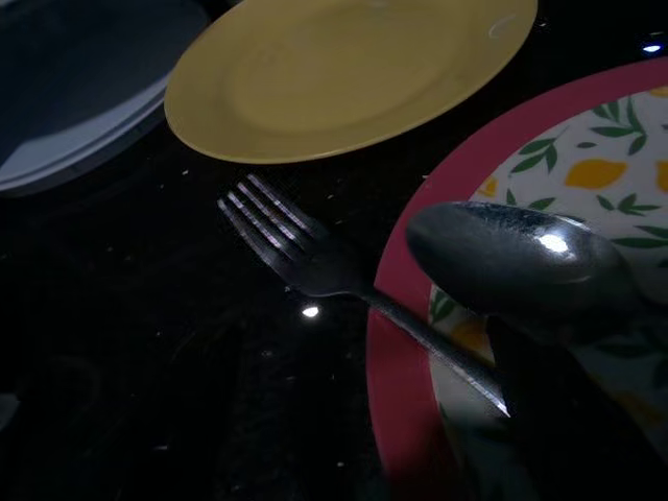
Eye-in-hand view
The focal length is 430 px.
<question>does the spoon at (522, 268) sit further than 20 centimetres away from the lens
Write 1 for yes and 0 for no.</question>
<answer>0</answer>
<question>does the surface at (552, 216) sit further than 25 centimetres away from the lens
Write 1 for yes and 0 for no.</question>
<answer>0</answer>
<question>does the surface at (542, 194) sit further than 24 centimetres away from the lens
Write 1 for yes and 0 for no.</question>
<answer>0</answer>
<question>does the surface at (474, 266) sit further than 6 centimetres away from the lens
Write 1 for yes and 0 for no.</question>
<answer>1</answer>
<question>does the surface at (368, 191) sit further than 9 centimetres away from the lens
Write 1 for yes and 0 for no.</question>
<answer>1</answer>
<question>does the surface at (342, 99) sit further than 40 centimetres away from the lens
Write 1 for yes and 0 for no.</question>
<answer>0</answer>
